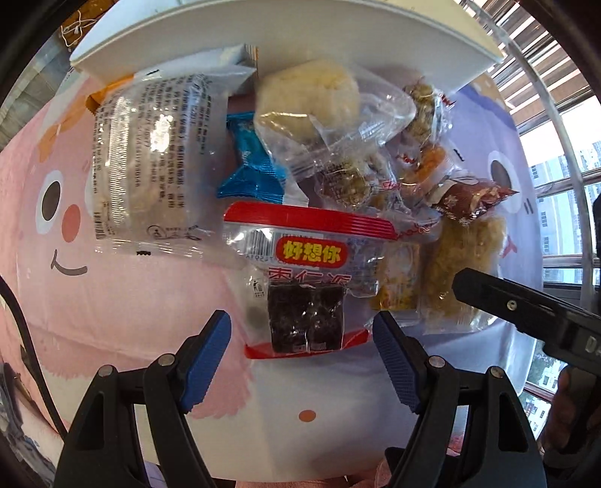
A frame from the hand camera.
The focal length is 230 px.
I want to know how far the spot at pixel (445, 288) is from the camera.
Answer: Approximately 11.8 cm
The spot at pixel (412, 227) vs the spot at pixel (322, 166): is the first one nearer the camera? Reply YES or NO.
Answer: NO
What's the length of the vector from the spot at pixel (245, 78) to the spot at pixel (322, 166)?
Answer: Approximately 7.7 cm
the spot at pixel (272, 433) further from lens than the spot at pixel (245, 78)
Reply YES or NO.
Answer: YES
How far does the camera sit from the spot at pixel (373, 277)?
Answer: Approximately 11.6 cm
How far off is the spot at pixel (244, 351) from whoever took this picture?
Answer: Approximately 12.5 cm
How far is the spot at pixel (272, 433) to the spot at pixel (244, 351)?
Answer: Approximately 7.9 cm
